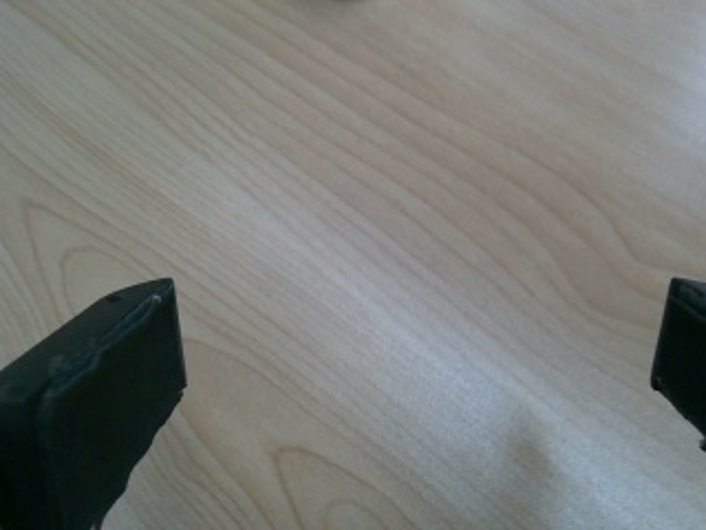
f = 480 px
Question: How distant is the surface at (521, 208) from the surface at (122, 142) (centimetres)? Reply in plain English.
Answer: In the real scene, the surface at (122, 142) and the surface at (521, 208) are separated by 15.3 cm, point to point.

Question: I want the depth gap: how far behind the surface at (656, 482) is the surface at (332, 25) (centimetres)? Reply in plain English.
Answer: The depth gap between the surface at (656, 482) and the farther surface at (332, 25) is 9.2 cm.

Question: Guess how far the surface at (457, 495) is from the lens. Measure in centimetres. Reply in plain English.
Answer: The z-distance from the camera to the surface at (457, 495) is 12.6 cm.

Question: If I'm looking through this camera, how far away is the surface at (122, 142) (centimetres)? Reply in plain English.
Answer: In this image, the depth of the surface at (122, 142) is roughly 18.9 cm.

